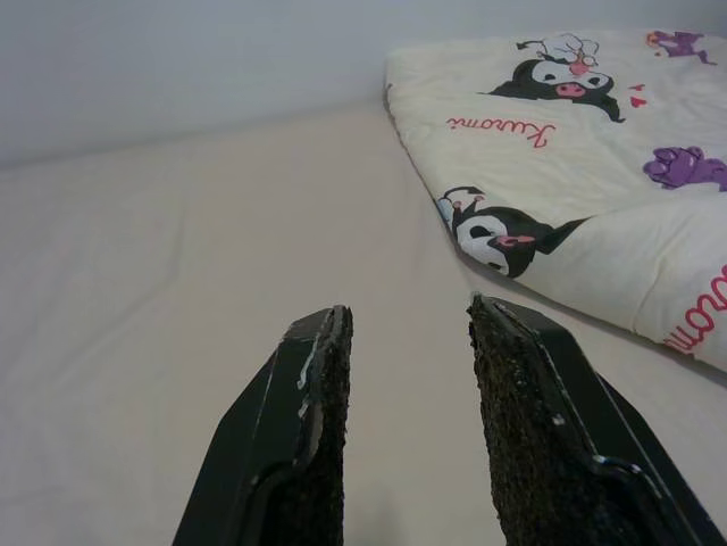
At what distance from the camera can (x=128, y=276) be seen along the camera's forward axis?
0.54 meters

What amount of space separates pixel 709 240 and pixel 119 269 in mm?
594

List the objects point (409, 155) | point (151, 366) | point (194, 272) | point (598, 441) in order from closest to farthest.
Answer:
point (598, 441) < point (151, 366) < point (194, 272) < point (409, 155)

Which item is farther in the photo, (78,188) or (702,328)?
(78,188)

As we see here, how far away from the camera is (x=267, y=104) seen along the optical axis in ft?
2.70

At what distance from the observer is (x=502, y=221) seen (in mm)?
481

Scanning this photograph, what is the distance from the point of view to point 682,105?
0.65m

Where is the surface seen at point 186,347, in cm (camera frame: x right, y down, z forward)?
(-17.4, 7.2, 45.4)

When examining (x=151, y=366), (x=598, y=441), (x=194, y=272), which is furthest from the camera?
(x=194, y=272)

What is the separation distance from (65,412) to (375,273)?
0.32 meters

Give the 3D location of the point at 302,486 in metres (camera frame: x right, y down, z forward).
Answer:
(-0.008, 0.029, 0.062)

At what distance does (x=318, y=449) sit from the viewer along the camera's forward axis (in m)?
0.07

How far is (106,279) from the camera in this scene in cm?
53.7

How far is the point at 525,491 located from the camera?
7.4 centimetres

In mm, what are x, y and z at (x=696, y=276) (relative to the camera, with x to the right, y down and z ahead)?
(259, 2, 359)

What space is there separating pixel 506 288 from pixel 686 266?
155 mm

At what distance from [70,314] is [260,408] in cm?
52.7

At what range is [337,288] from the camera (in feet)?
1.61

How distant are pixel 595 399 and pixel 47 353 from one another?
53.3 centimetres

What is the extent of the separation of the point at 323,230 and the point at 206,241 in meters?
0.15

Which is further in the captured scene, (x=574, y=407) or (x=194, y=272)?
(x=194, y=272)

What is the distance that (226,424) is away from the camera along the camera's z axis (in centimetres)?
6.8
